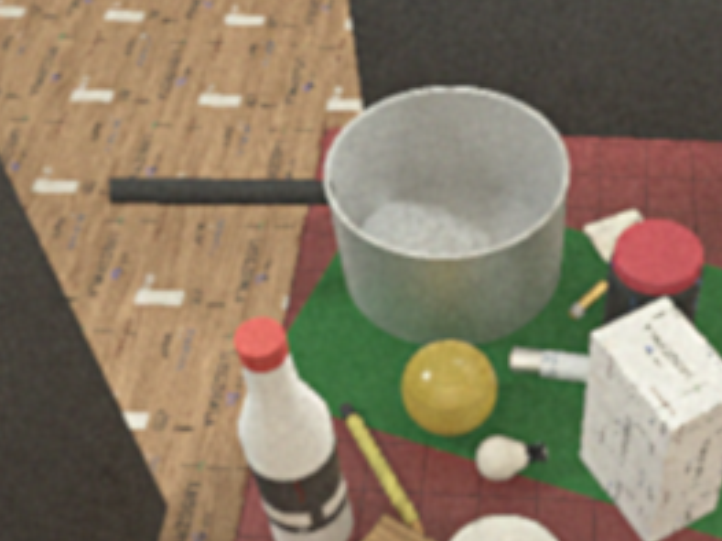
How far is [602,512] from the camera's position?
852 millimetres

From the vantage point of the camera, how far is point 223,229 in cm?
222.8

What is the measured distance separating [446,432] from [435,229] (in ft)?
0.79

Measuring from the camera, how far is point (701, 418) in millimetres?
720

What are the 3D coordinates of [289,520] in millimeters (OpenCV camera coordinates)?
(-51, 177, 812)

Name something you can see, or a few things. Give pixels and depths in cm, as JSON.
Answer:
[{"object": "box", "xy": [660, 418], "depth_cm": 71.9}, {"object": "bulb", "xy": [506, 457], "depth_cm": 85.9}, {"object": "battery", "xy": [550, 363], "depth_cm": 92.7}]

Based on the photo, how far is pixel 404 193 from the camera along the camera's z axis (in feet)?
3.59

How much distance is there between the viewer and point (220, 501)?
1830 mm

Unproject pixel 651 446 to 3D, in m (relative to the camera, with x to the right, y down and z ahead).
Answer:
(0.195, 0.118, 0.749)

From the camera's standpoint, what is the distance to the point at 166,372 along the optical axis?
201.4 centimetres

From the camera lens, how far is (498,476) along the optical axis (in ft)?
2.83

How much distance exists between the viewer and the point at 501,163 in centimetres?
105.7
